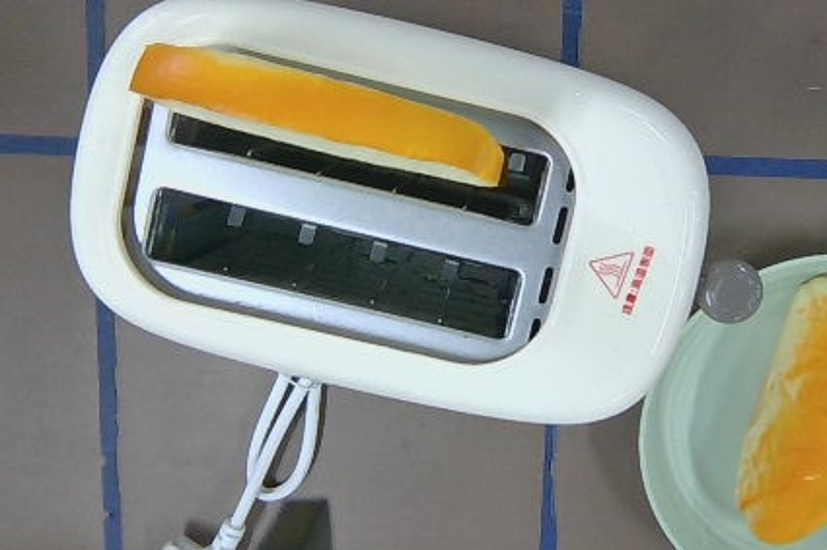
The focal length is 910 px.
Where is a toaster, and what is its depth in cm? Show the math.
Location: (526, 298)
Opposite edges: (78, 137), (697, 278)
Span in pixels = sqrt((697 - 78)^2 + (278 - 137)^2) = 635 px
True span: about 21.9 cm
Distance = focal length * true span / span in pixels = 910 * 21.9 / 635 = 31.4 cm
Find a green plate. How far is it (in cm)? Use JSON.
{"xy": [695, 414], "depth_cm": 49.1}
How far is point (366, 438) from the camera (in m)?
0.498
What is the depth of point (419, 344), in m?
0.320
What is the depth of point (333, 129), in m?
0.231
